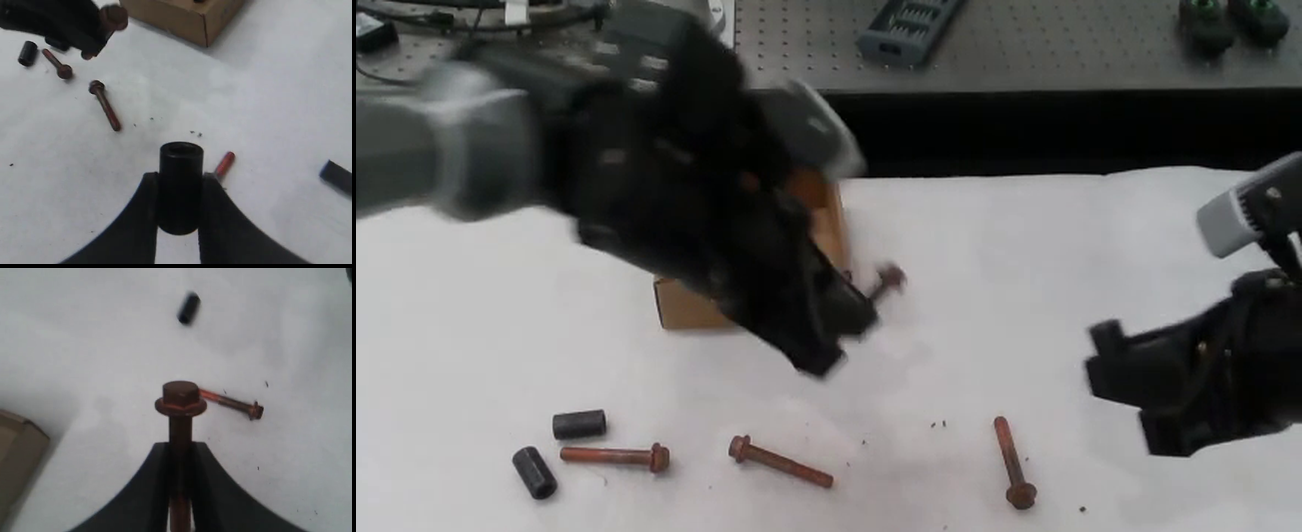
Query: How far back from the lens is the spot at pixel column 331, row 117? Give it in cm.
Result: about 28 cm
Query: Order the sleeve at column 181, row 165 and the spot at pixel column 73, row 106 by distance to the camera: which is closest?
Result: the sleeve at column 181, row 165
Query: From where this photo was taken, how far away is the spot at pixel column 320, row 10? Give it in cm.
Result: about 35 cm
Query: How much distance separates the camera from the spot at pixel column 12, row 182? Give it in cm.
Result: about 30 cm
